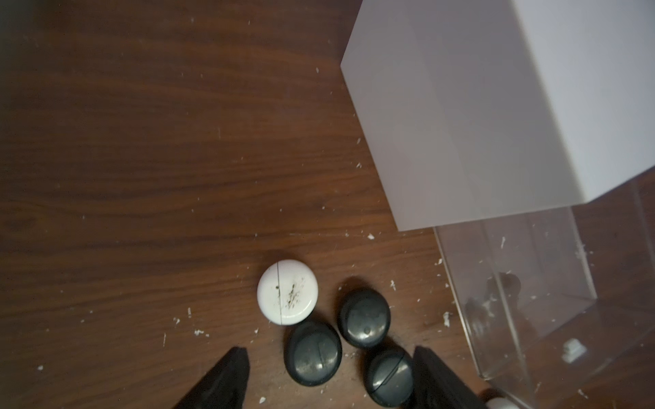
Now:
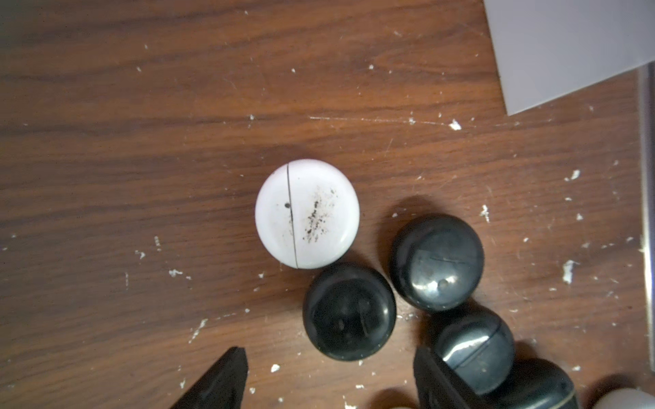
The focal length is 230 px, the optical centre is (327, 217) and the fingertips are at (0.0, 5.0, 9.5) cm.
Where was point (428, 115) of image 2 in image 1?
[356, 231]
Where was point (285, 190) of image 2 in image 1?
[276, 278]
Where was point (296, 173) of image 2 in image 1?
[282, 268]
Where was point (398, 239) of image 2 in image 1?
[341, 303]
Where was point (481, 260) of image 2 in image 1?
[389, 315]
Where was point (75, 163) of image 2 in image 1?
[144, 263]
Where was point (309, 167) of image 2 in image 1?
[290, 264]
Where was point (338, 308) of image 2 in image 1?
[306, 350]
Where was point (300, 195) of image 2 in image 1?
[284, 281]
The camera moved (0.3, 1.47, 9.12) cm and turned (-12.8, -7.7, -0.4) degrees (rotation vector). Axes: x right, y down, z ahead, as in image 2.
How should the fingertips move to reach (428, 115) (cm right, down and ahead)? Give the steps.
Same point in image 1: (356, 231)
Lens distortion: small, but non-square pixels can throw off triangulation
Depth ≈ 12.2 cm
Right of the camera ≈ 5.4 cm
Down from the camera ≈ -5.1 cm
From the fingertips = (right, down, depth) - fingertips = (5.4, -5.1, 12.2) - (0.0, 5.0, 9.5) = (5.4, -10.1, 2.7) cm
Between the fingers? no
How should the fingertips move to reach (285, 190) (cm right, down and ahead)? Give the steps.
Same point in image 1: (276, 278)
Lens distortion: small, but non-square pixels can throw off triangulation
Depth ≈ 10.1 cm
Right of the camera = (x - centre x) * depth / focal length = (285 - 327) * 10.1 / 230 = -1.8 cm
Down from the camera = (y - centre y) * depth / focal length = (190 - 217) * 10.1 / 230 = -1.2 cm
From the fingertips = (right, down, depth) - fingertips = (-1.8, -1.2, 10.1) - (0.0, 5.0, 9.5) = (-1.8, -6.2, 0.6) cm
Between the fingers? no
